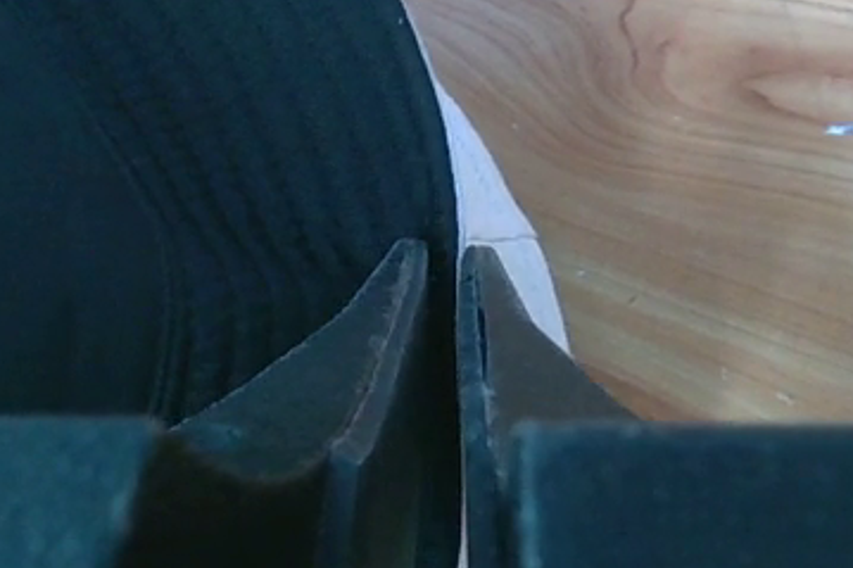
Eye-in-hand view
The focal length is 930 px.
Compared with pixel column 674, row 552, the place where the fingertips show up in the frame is higher.
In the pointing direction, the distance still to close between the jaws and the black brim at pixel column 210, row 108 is 3.2 centimeters.
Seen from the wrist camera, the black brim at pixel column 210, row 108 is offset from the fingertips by 4.4 centimeters to the left.
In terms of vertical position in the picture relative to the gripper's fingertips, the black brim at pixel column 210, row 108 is further up.
